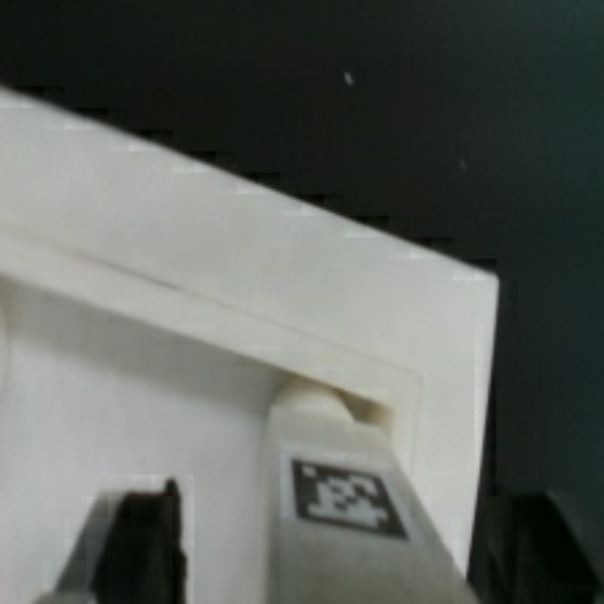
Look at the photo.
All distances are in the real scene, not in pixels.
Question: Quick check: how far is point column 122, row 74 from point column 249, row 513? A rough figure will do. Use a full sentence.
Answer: The direct distance between point column 122, row 74 and point column 249, row 513 works out to 0.09 meters.

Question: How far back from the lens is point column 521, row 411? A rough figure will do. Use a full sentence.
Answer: The distance from the camera to point column 521, row 411 comes out to 0.16 meters.

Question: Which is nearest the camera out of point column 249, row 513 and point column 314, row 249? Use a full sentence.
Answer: In the depth comparison of point column 249, row 513 and point column 314, row 249, the closer one is point column 314, row 249.

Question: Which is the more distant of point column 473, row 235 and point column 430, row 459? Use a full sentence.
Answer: Depth comparison of point column 473, row 235 and point column 430, row 459: the farther is point column 473, row 235.

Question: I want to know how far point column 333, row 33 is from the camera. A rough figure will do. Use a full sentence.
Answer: Seen from the camera, point column 333, row 33 lies at a depth of 0.14 meters.

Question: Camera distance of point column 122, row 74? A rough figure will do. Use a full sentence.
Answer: The camera depth at point column 122, row 74 is 0.14 meters.

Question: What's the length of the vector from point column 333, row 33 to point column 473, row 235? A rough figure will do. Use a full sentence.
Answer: The estimated distance from point column 473, row 235 to point column 333, row 33 is 0.06 meters.

